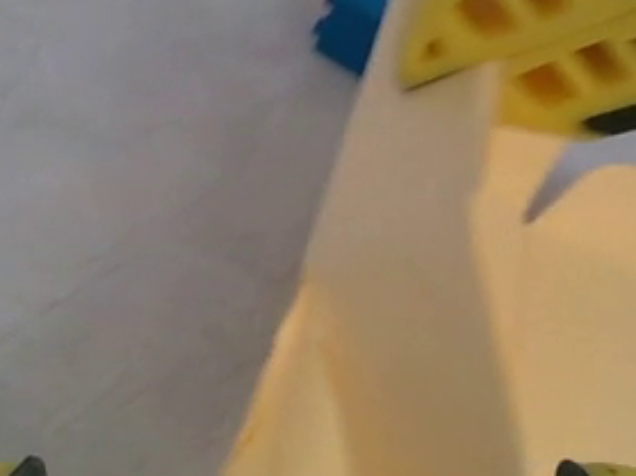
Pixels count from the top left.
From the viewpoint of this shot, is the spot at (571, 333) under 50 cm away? Yep.
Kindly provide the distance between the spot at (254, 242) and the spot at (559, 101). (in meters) The real-world distance between the spot at (254, 242) and the spot at (559, 101) is approximately 0.147 m.
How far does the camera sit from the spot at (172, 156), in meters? The z-distance from the camera to the spot at (172, 156) is 0.313 m.
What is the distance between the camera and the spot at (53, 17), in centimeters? Measured from the camera, the spot at (53, 17) is 33.9 cm away.
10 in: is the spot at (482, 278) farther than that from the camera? Nope.
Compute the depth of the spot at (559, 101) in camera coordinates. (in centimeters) In camera coordinates, the spot at (559, 101) has a depth of 17.3 cm.
